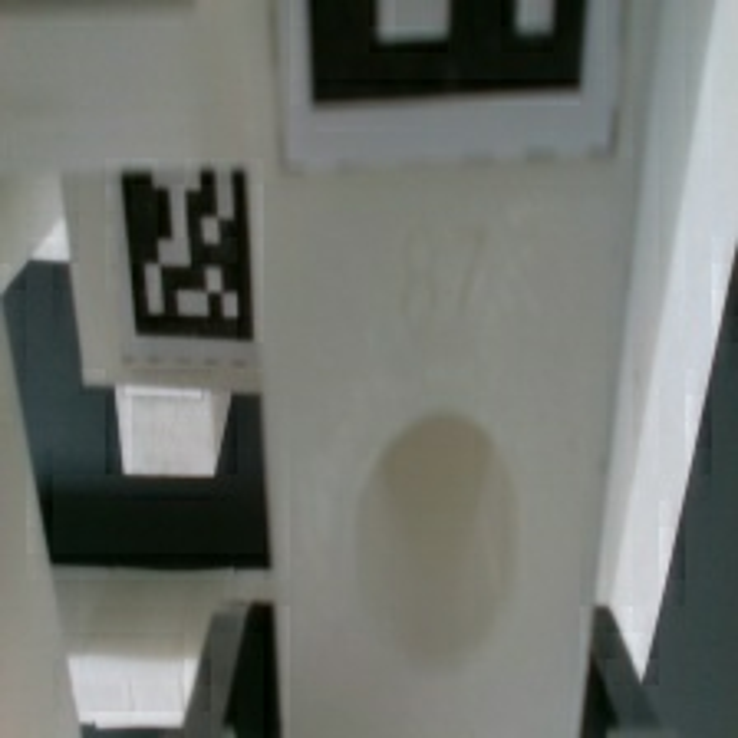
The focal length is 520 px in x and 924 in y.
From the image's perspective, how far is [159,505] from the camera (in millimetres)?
220

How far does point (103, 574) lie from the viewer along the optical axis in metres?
0.224

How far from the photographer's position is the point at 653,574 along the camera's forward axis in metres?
0.199

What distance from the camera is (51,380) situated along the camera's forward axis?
0.202 m

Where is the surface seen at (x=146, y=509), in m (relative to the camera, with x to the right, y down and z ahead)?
(-0.096, 0.035, 0.220)

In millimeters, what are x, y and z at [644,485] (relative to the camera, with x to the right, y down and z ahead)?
(97, 25, 187)

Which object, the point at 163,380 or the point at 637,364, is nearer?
the point at 163,380

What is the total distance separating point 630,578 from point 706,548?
0.062m

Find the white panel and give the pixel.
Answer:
(429, 397)

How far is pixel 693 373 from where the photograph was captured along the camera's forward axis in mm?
176

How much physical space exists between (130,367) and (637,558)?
0.599 feet

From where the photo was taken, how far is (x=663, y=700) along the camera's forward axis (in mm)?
257

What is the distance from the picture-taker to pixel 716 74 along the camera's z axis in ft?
0.491

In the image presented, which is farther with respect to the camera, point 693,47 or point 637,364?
point 637,364

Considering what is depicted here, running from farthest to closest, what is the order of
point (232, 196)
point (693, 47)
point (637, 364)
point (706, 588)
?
point (706, 588)
point (637, 364)
point (693, 47)
point (232, 196)

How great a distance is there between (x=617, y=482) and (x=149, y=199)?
18.1 centimetres

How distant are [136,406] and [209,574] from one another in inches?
3.19

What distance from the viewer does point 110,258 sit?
0.081 m
